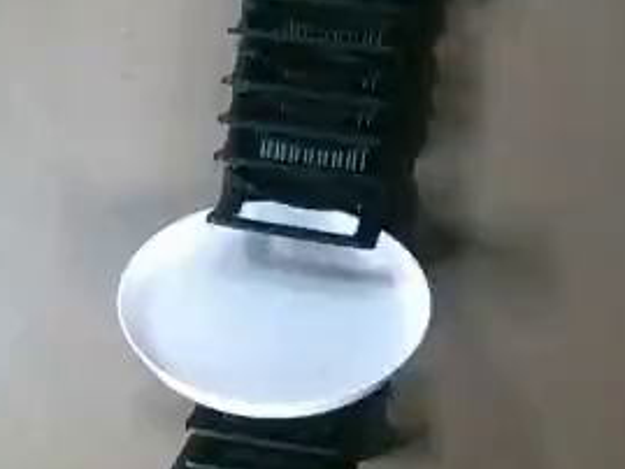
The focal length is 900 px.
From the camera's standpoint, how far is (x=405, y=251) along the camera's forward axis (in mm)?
574

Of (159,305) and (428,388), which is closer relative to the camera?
(159,305)

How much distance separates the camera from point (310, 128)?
0.567 meters

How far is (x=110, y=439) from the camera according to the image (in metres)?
0.681

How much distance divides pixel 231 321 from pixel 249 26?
18.4cm

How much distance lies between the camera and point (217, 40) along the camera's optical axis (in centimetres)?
61.7

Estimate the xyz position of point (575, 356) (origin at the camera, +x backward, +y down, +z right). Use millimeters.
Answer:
(-616, 85, 184)

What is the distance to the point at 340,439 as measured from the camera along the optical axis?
1.953 feet

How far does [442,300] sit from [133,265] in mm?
212

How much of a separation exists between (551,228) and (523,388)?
4.57 inches

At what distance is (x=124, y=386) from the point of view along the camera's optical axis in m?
0.671

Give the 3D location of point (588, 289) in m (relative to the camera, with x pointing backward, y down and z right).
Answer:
(-0.606, 0.037, 0.190)

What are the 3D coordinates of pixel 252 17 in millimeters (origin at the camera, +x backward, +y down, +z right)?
(-568, -136, -37)

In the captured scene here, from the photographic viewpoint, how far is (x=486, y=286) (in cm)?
61.7

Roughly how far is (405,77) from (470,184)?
8.9 centimetres

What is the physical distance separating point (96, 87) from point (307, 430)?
0.907 feet

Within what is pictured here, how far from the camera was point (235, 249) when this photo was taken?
59.2cm

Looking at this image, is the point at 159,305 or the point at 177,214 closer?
the point at 159,305

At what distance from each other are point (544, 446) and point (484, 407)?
0.052 m

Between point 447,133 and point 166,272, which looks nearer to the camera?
point 166,272

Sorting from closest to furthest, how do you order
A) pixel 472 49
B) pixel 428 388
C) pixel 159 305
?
1. pixel 159 305
2. pixel 472 49
3. pixel 428 388

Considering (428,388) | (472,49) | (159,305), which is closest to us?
(159,305)

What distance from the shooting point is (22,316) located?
0.674m
